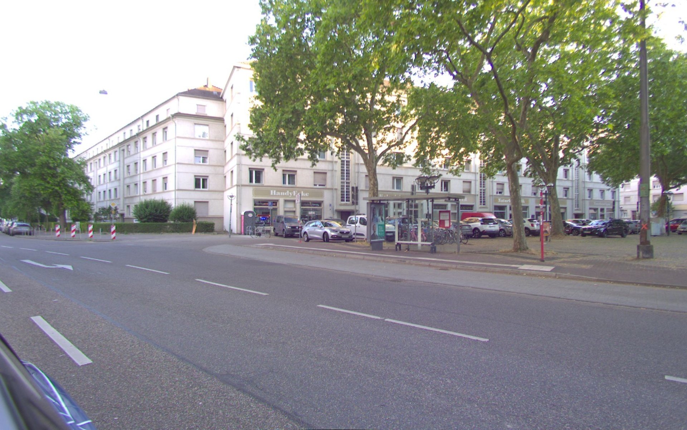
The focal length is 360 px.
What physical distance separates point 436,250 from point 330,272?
626cm

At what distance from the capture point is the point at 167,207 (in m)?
38.1

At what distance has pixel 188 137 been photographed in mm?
42144

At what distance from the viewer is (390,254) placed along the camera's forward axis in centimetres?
1554

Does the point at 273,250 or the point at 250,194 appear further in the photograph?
the point at 250,194

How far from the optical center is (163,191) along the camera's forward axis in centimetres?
4475

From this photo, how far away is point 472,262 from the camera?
42.0 ft

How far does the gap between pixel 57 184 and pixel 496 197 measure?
58.2 meters

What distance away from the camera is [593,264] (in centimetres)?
1171

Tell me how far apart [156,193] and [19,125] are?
18206 millimetres

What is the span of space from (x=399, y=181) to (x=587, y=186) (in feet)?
126

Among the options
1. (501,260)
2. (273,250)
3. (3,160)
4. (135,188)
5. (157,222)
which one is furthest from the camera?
(135,188)

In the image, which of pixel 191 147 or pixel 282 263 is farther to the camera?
pixel 191 147

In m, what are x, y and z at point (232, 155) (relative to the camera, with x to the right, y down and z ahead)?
(-11.63, -6.19, 39.17)

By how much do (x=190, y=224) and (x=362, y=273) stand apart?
2985cm

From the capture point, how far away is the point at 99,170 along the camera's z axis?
66.3 metres

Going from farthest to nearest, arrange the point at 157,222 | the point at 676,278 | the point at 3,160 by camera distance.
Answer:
the point at 3,160 → the point at 157,222 → the point at 676,278

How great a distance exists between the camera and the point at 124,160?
5556 centimetres

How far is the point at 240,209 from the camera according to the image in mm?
35696

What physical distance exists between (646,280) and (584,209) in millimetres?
61243

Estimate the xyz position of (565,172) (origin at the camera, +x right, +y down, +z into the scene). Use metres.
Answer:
(37.64, -6.69, 59.11)

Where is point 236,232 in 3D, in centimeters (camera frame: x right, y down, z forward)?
(-1012, 181, 3550)

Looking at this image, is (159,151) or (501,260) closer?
(501,260)
